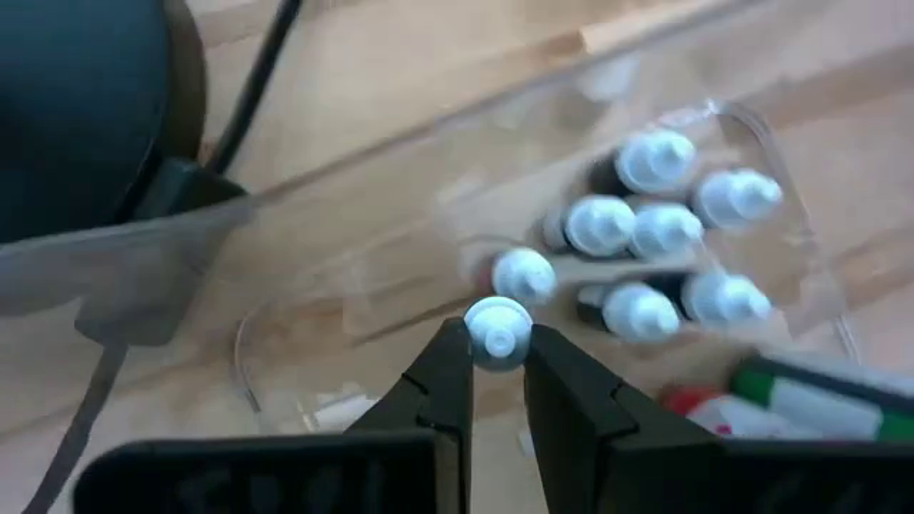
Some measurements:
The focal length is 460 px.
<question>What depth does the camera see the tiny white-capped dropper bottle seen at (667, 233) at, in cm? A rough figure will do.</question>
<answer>14 cm</answer>
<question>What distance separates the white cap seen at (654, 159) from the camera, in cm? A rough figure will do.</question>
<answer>14 cm</answer>
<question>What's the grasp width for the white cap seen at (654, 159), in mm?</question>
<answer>24 mm</answer>
